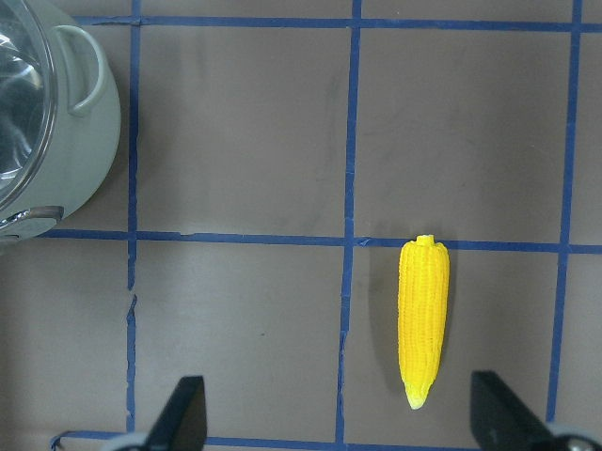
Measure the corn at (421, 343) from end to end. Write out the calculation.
True size ≈ 18.6 cm
Endpoints: (420, 407), (425, 235)
Size in pixels = √((425 - 420)² + (407 - 235)²) = 172 px
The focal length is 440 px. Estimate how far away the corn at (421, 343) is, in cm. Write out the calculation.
Distance = focal length × true size / size in pixels = 440 × 18.6 / 172 = 47.6 cm
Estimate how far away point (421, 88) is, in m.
0.472
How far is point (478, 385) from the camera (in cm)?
14.0
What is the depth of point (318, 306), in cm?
49.3
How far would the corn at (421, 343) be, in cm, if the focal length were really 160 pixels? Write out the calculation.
Distance = focal length × true size / size in pixels = 160 × 18.6 / 172 = 17.3 cm
